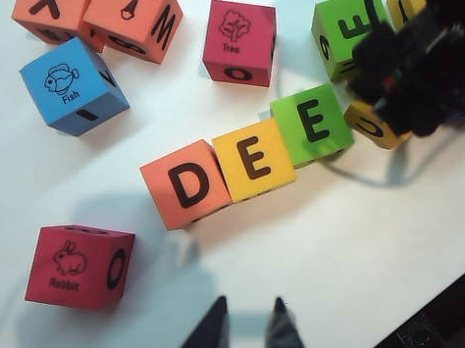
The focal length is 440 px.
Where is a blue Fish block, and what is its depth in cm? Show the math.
Position in the image: (73, 86)
Opposite edges: (51, 50), (95, 127)
Apparent size = √((95 − 51)² + (127 − 50)²) = 89 px
Real size ≈ 6.9 cm
Depth = focal length × real size / apparent size = 440 × 6.9 / 89 = 34.1 cm
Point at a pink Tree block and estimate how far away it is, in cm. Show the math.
Position in the image: (238, 43)
Opposite edges: (235, 83), (245, 3)
Apparent size = √((245 − 235)² + (83 − 3)²) = 81 px
Real size ≈ 6.6 cm
Depth = focal length × real size / apparent size = 440 × 6.6 / 81 = 35.9 cm
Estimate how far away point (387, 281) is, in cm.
36.5
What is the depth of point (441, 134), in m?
0.387
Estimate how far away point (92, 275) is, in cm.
31.0
